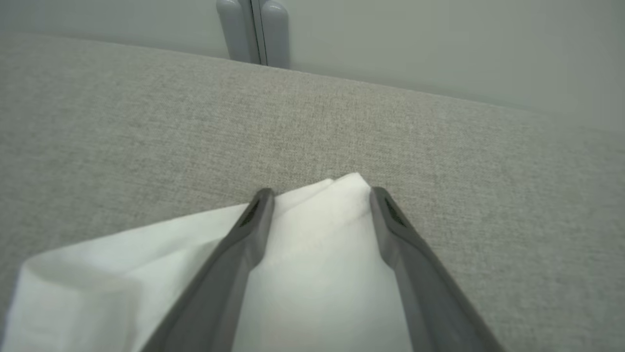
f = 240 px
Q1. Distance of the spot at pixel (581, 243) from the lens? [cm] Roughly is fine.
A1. 10 centimeters

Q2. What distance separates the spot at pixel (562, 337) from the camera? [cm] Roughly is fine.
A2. 8 centimeters

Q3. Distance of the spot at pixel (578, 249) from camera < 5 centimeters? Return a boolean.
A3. false

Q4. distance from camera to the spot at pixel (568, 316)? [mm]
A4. 86 millimeters

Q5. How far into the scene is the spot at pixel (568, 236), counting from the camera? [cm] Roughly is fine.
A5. 10 centimeters

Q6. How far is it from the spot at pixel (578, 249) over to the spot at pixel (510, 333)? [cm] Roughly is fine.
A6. 6 centimeters

